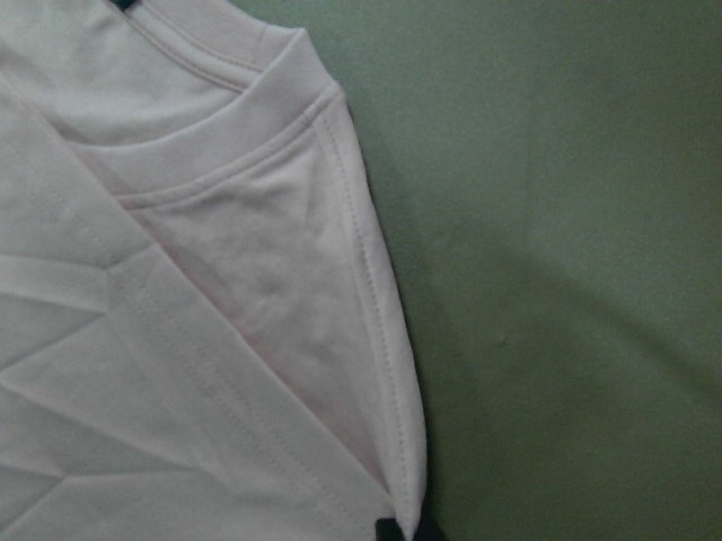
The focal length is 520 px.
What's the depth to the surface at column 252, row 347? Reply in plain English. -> Measured from the camera, the surface at column 252, row 347 is 0.161 m away.
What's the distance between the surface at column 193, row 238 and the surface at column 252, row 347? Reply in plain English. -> The straight-line distance between the surface at column 193, row 238 and the surface at column 252, row 347 is 0.039 m.
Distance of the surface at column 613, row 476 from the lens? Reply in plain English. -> Along the camera's viewing axis, the surface at column 613, row 476 is 0.150 m out.
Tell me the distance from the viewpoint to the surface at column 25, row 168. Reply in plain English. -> The camera sees the surface at column 25, row 168 at a depth of 0.171 m.
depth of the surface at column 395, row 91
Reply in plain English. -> Relative to the camera, the surface at column 395, row 91 sits at a depth of 0.161 m.
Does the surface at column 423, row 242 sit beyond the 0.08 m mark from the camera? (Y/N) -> Y.
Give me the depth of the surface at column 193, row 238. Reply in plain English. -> The image puts the surface at column 193, row 238 at a depth of 0.165 m.
